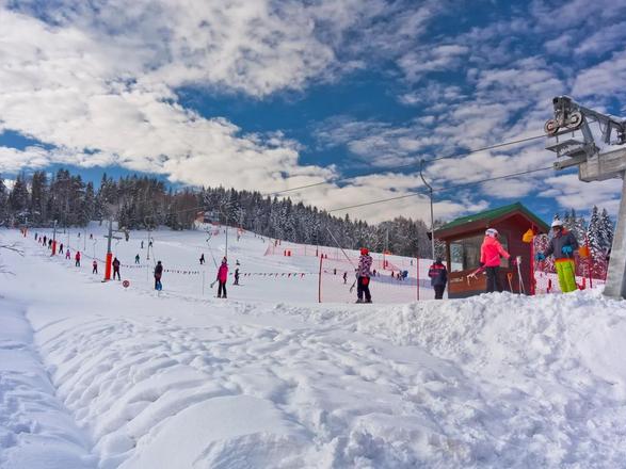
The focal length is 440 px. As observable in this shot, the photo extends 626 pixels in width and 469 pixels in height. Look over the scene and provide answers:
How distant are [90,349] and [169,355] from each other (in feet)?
6.83

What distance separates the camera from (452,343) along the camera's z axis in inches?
266

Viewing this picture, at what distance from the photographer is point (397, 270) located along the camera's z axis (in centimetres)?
4224

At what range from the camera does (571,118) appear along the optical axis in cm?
836

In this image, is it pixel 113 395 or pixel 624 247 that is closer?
pixel 113 395

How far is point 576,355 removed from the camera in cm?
563

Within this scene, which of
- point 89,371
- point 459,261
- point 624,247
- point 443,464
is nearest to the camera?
point 443,464

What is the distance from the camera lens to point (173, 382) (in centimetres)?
473

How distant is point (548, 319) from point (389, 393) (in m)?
3.38

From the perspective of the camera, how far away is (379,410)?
3.97 meters

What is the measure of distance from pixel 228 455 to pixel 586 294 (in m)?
6.92

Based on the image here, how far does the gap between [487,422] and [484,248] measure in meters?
6.90

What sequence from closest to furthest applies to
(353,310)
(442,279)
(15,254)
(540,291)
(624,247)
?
(624,247), (353,310), (442,279), (540,291), (15,254)

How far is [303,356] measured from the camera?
6.07 metres

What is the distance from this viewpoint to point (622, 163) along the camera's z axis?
7.84m

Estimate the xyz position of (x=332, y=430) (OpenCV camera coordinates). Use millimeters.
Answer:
(156, 1591, 3552)

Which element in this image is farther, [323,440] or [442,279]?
[442,279]

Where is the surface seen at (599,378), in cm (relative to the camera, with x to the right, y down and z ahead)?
(338, 170, 511)

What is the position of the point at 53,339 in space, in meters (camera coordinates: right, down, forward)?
(-5.21, 2.12, 8.88)

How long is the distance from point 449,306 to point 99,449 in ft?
19.3

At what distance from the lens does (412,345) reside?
6.97 m

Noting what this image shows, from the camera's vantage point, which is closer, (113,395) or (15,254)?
(113,395)

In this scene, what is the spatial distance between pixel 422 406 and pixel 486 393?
1.00 m
